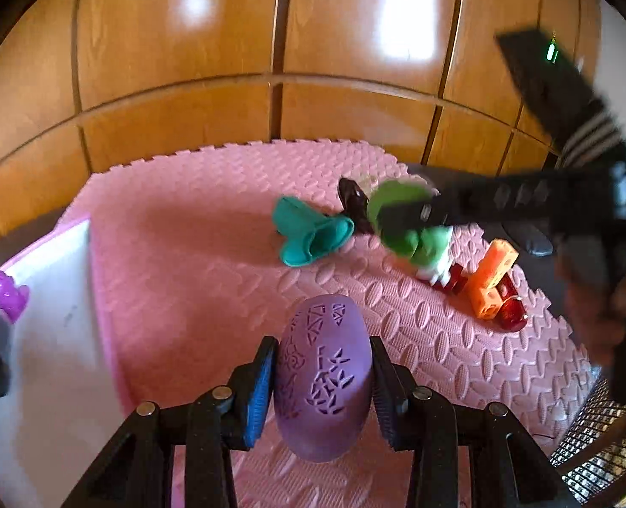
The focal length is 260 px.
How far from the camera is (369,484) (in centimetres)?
9.7

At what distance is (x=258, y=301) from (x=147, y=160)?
389 millimetres

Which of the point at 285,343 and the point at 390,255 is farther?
the point at 390,255

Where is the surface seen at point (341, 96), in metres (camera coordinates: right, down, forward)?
(0.054, -0.318, 0.456)

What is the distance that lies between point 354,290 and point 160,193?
277 millimetres

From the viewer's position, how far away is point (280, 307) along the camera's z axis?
0.188m

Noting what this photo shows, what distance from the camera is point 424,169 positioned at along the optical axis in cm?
51.2

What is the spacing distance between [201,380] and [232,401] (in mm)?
86

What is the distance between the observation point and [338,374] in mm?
87

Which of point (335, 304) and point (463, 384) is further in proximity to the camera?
point (463, 384)

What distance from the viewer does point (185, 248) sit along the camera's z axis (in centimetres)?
22.6

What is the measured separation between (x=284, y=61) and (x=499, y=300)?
0.483 m

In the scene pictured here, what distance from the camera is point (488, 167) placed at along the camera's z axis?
70.1 cm

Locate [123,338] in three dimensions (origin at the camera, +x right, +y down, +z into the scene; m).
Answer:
(-0.140, 0.058, 0.147)

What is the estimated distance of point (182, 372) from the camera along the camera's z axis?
13.9 cm

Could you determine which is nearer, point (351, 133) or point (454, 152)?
point (351, 133)

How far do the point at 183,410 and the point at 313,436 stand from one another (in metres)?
0.046

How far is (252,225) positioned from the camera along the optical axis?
10.28 inches

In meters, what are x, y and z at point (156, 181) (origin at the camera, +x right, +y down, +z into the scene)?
(-0.229, -0.111, 0.326)

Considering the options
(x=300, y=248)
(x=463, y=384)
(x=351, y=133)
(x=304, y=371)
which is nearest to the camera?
(x=304, y=371)

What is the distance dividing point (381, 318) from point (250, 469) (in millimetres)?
139

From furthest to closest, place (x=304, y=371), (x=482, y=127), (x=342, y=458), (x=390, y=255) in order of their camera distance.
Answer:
(x=482, y=127)
(x=390, y=255)
(x=342, y=458)
(x=304, y=371)

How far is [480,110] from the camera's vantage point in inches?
21.53
